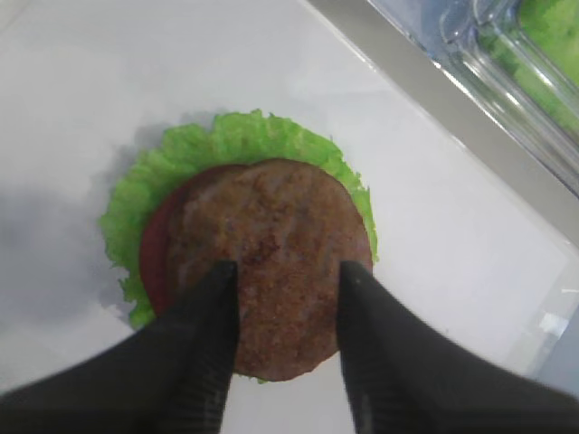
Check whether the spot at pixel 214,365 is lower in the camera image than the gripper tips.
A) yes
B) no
A
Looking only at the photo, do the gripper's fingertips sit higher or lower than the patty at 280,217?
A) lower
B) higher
A
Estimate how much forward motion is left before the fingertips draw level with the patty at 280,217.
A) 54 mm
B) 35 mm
B
